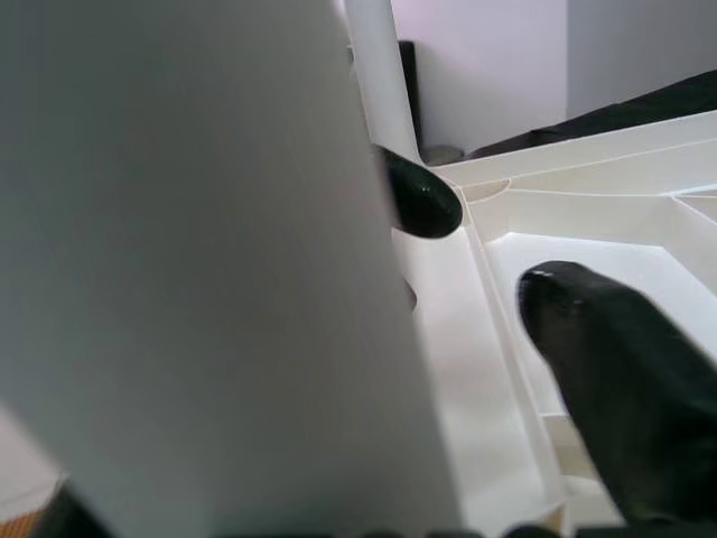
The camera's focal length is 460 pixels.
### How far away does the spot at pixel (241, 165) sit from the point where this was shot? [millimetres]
50 mm.

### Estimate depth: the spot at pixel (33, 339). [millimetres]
52 mm.

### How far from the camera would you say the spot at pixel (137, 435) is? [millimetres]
56 mm.

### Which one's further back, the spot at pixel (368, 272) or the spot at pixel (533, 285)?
The spot at pixel (533, 285).

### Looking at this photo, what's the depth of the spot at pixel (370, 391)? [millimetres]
61 mm.

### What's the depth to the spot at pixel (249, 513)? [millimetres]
61 mm.

